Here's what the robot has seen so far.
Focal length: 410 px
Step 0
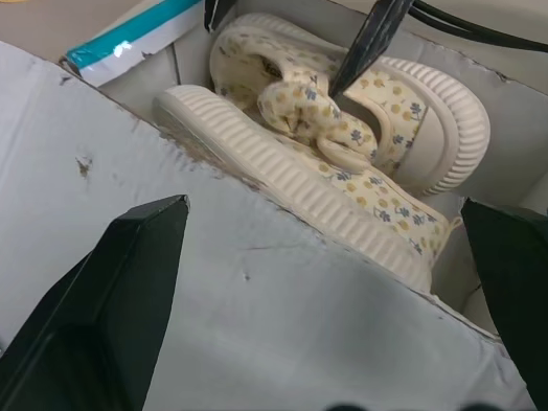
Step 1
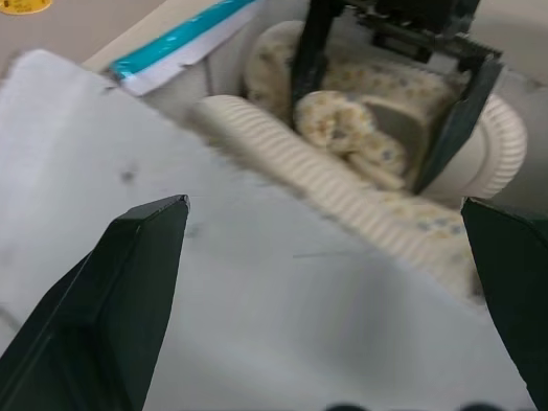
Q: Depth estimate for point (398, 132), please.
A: 7.4in
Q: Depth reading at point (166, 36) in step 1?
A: 7.7in
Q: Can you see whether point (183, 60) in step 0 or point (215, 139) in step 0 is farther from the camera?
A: Point (183, 60) in step 0
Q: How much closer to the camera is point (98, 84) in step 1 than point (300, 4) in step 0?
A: 3.3in
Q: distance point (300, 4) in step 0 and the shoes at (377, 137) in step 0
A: 3.7in
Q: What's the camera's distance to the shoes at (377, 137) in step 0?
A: 8.2in
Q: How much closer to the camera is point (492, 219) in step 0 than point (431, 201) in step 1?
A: 4.6in
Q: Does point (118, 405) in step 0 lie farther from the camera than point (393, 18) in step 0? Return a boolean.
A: False
